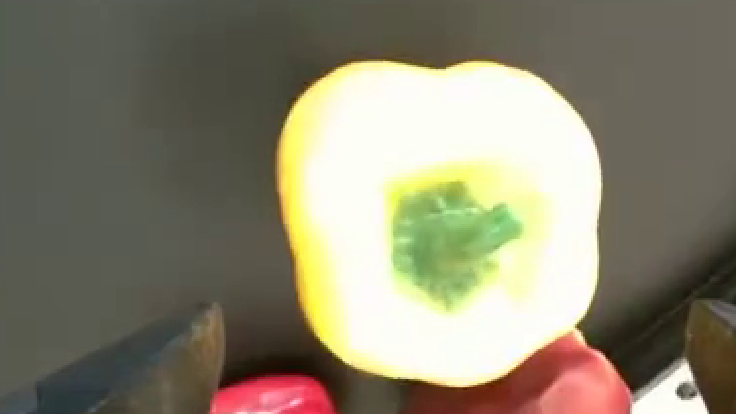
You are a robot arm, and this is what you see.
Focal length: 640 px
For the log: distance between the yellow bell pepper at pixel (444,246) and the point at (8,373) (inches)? 6.9 in
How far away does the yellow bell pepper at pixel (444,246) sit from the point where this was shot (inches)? 5.2 in
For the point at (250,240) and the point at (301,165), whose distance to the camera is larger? the point at (250,240)
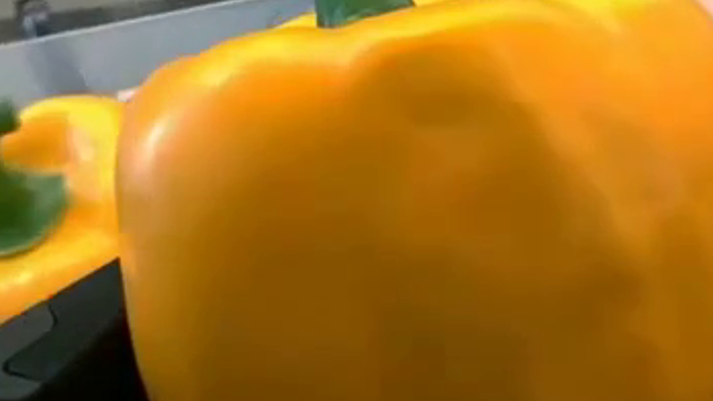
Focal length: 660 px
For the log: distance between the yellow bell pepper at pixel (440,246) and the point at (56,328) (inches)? 1.6 in
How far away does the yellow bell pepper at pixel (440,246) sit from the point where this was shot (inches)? 2.4 in
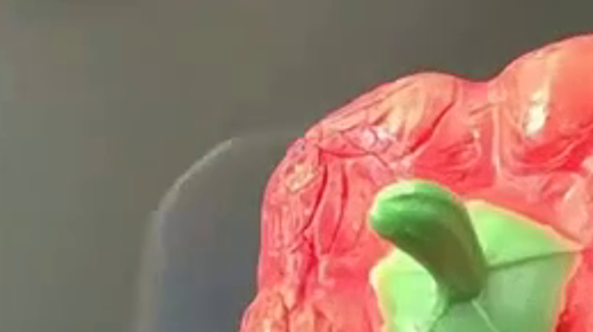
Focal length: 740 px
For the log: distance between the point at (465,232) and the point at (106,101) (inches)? 9.9 in
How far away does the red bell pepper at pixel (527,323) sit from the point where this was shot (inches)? 2.5 in
